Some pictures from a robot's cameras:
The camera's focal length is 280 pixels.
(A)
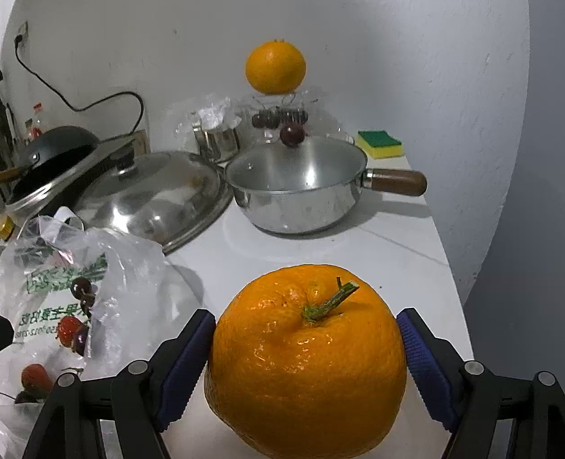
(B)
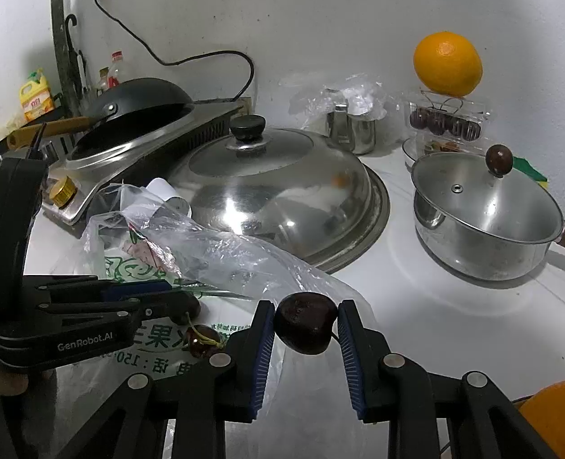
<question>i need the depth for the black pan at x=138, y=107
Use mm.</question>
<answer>452</answer>
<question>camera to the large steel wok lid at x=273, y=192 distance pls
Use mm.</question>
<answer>266</answer>
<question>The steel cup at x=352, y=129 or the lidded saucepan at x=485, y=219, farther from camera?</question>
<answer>steel cup</answer>
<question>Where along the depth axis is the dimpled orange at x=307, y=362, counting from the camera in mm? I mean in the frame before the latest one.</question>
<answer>80</answer>
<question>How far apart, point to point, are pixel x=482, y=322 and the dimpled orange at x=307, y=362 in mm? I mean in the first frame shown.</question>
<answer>492</answer>
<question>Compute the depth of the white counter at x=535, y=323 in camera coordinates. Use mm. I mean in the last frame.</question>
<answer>158</answer>
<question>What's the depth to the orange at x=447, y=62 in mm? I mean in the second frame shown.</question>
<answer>245</answer>
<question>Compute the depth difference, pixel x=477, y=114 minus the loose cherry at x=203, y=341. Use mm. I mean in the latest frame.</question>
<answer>97</answer>
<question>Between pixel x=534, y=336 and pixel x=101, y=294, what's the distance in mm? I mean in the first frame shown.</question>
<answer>486</answer>
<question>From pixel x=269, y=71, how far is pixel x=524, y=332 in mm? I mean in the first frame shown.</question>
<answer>531</answer>
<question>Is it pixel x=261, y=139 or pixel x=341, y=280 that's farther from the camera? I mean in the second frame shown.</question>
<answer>pixel x=261, y=139</answer>
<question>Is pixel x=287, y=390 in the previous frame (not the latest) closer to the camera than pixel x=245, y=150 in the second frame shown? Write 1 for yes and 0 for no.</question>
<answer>1</answer>
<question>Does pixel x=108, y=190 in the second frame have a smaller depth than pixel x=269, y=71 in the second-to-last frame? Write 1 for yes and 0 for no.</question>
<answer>1</answer>
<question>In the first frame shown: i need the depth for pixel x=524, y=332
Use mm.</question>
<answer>257</answer>
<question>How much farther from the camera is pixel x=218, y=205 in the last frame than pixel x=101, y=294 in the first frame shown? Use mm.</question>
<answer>83</answer>
